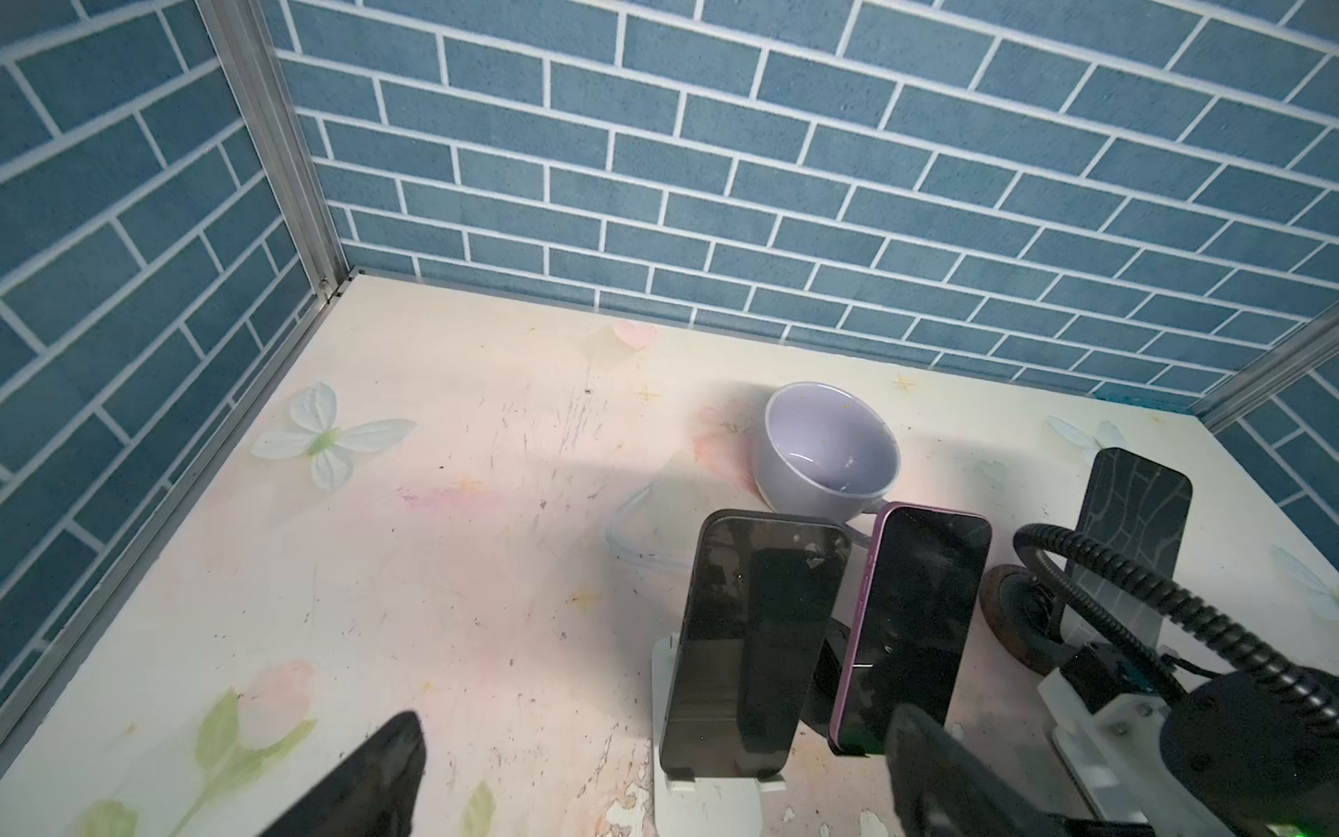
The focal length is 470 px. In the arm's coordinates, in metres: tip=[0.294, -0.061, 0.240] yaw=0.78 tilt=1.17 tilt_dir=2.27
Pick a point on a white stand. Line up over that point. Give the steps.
White stand: at (706, 804)
Spot straight below the gripper: (568, 830)
Offset right in the picture ≈ 0.082 m
Offset up in the picture ≈ 0.012 m
Picture right, in the arm's axes = (cos(yaw), sin(yaw)) = (cos(0.78), sin(0.78)) = (0.711, 0.703)
Picture up, in the arm's axes = (-sin(yaw), cos(yaw)) = (-0.703, 0.711)
Move = offset right × picture right + offset up × picture up = 0.082 × (0.711, 0.703) + 0.012 × (-0.703, 0.711) = (0.050, 0.066) m
Goal = tip + move = (0.294, -0.061) + (0.050, 0.066) = (0.344, 0.005) m
Distance to move = √(0.050² + 0.066²) = 0.083 m
Lined up already (within 0.02 m)? 0.083 ≥ 0.02, so no
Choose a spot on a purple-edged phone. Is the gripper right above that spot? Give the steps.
Purple-edged phone: at (912, 623)
Spot straight below the gripper: (568, 830)
Offset right in the picture ≈ 0.186 m
Offset up in the picture ≈ 0.086 m
Picture right, in the arm's axes = (cos(yaw), sin(yaw)) = (cos(0.78), sin(0.78)) = (0.711, 0.703)
Picture up, in the arm's axes = (-sin(yaw), cos(yaw)) = (-0.703, 0.711)
Move = offset right × picture right + offset up × picture up = 0.186 × (0.711, 0.703) + 0.086 × (-0.703, 0.711) = (0.072, 0.192) m
Goal = tip + move = (0.294, -0.061) + (0.072, 0.192) = (0.366, 0.131) m
Distance to move = √(0.072² + 0.192²) = 0.205 m
Lined up (within 0.02 m)? 0.205 ≥ 0.02, so no
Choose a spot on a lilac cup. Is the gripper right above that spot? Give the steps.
Lilac cup: at (825, 448)
Spot straight below the gripper: (568, 830)
Offset right in the picture ≈ 0.211 m
Offset up in the picture ≈ 0.269 m
Picture right, in the arm's axes = (cos(yaw), sin(yaw)) = (cos(0.78), sin(0.78)) = (0.711, 0.703)
Picture up, in the arm's axes = (-sin(yaw), cos(yaw)) = (-0.703, 0.711)
Move = offset right × picture right + offset up × picture up = 0.211 × (0.711, 0.703) + 0.269 × (-0.703, 0.711) = (-0.039, 0.340) m
Goal = tip + move = (0.294, -0.061) + (-0.039, 0.340) = (0.255, 0.279) m
Distance to move = √((-0.039)² + 0.340²) = 0.342 m
Lined up (within 0.02 m)? 0.342 ≥ 0.02, so no
